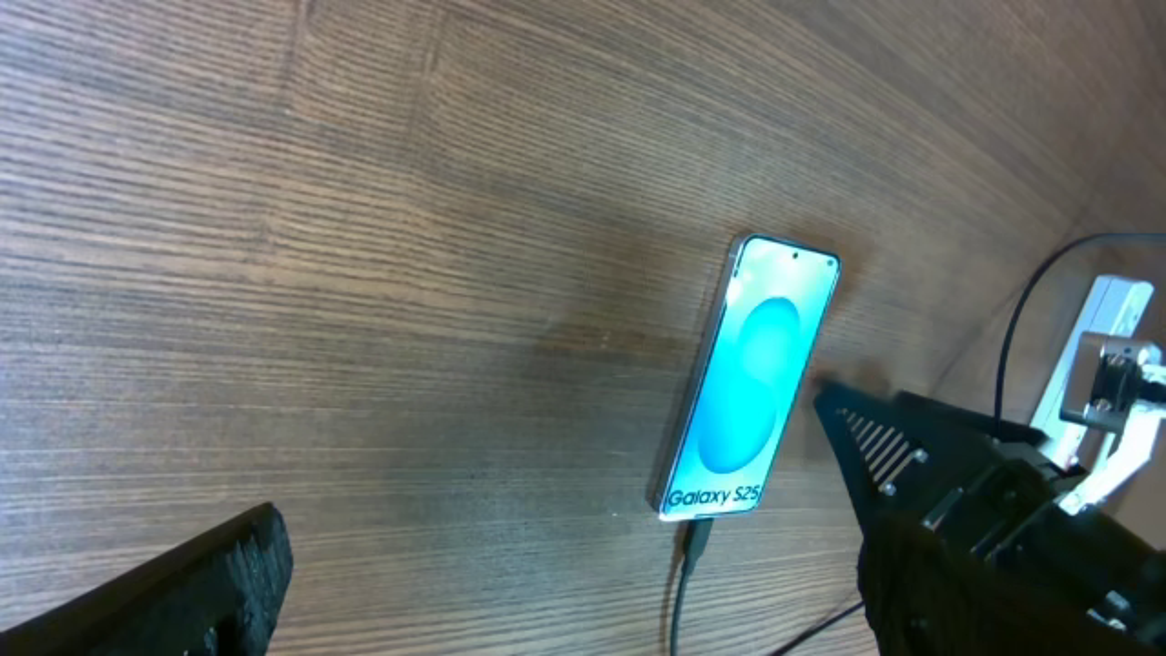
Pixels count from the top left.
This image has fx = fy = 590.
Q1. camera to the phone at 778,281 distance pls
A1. 10.8 inches.

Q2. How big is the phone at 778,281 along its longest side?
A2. 5.6 inches.

